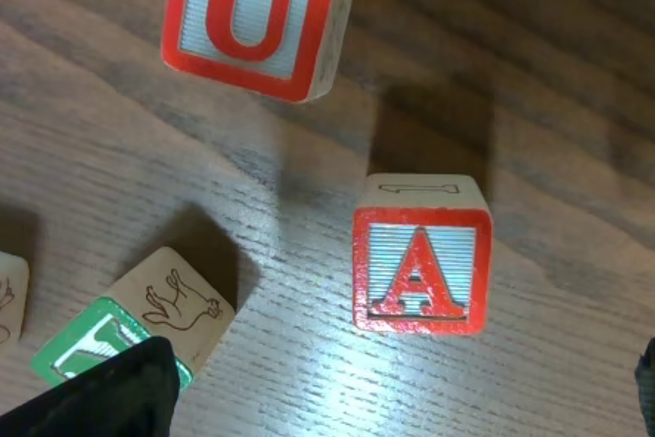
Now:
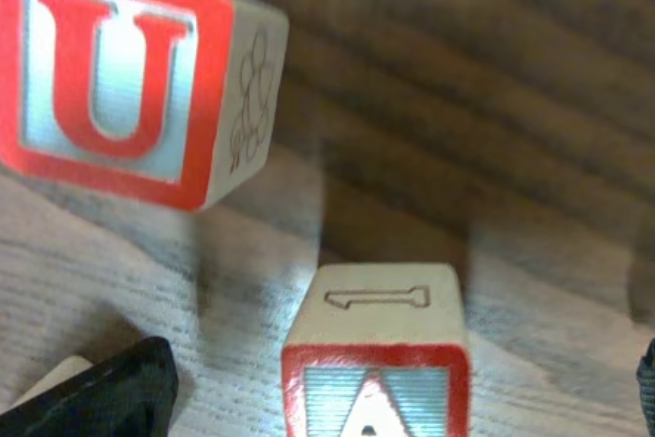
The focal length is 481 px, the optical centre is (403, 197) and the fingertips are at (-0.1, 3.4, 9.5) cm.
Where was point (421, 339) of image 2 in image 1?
[457, 206]
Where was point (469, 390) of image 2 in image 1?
[490, 248]
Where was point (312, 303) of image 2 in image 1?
[369, 189]
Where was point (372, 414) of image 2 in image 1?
[417, 266]
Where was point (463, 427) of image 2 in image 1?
[485, 278]
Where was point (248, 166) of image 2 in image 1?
[326, 83]
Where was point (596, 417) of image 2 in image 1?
[584, 309]
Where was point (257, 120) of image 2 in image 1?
[334, 47]
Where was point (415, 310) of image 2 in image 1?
[449, 194]
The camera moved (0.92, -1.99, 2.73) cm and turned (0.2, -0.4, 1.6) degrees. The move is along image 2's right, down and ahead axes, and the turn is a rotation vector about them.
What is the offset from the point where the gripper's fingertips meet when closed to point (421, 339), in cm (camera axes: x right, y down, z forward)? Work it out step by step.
Match in image 1: (457, 206)
Lens distortion: small
With the camera's turn undone = (457, 206) rotated by (-0.2, 0.4, -1.6) degrees = (461, 206)
Shift in y = 206 − 339 = -133 px
Pixels from centre = 206 − 197 = 9 px
Depth = (focal length × move down − pixels from centre × move ahead) ÷ shift = (481 × (-1.99) − 9 × 2.73) ÷ (-133) = (-957.19 − 24.57) ÷ (-133) = -981.76 ÷ (-133) = 7.4 cm
Right of the camera = (x − centre x) × depth ÷ focal length = (421 − 403) × 7.4 ÷ 481 = 0.3 cm
Down from the camera = (y − centre y) × depth ÷ focal length = (339 − 197) × 7.4 ÷ 481 = 2.2 cm
Offset = (right, down, depth) − fingertips = (0.3, 2.2, 7.4) − (-0.1, 3.4, 9.5) = (0.4, -1.2, -2.1) cm
Between the fingers? no
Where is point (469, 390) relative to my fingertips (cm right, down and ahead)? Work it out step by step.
Match in image 1: (490, 248)
Lens distortion: small
With the camera's turn undone = (490, 248) rotated by (-0.2, 0.4, -1.6) degrees = (495, 247)
Shift in y = 247 − 390 = -143 px
Pixels from centre = 247 − 197 = 50 px
Depth = (focal length × move down − pixels from centre × move ahead) ÷ shift = (481 × (-1.99) − 50 × 2.73) ÷ (-143) = (-957.19 − 136.5) ÷ (-143) = -1093.69 ÷ (-143) = 7.6 cm
Right of the camera = (x − centre x) × depth ÷ focal length = (469 − 403) × 7.6 ÷ 481 = 1.0 cm
Down from the camera = (y − centre y) × depth ÷ focal length = (390 − 197) × 7.6 ÷ 481 = 3.0 cm
Offset = (right, down, depth) − fingertips = (1.0, 3.0, 7.6) − (-0.1, 3.4, 9.5) = (1.1, -0.4, -1.9) cm
Between the fingers? maybe
